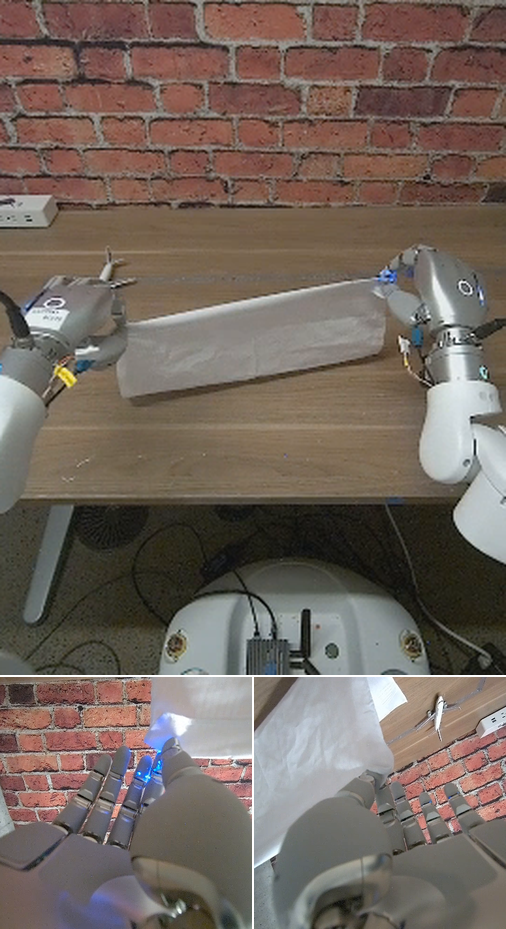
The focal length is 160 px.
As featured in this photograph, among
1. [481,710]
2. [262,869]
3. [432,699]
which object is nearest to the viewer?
[432,699]

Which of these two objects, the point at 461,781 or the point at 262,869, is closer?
the point at 461,781

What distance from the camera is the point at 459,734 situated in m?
0.615

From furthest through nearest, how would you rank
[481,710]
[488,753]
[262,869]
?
[262,869] > [488,753] > [481,710]

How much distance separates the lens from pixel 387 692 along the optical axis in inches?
11.51

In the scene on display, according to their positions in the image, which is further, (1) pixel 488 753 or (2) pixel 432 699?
(1) pixel 488 753

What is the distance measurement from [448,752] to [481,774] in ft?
0.534

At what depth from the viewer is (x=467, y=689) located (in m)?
0.372

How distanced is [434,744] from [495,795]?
0.319m

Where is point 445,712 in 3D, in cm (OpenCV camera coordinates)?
(18.9, -23.5, 43.1)

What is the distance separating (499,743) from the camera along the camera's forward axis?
609 millimetres

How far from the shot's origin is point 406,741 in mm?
504

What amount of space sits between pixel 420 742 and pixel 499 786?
38.6 centimetres

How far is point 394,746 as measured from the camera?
1.651ft

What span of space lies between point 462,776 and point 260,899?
121.8 cm

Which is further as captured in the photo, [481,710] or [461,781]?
[461,781]

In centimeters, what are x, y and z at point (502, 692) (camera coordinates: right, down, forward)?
(37.3, -30.8, 44.5)

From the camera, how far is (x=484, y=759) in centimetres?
62.5

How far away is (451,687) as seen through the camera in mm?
345

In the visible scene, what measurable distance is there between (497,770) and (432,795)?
0.276 m

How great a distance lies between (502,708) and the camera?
1.760ft

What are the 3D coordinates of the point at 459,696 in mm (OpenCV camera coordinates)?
(206, -251, 386)

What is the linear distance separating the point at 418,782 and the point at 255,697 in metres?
0.591
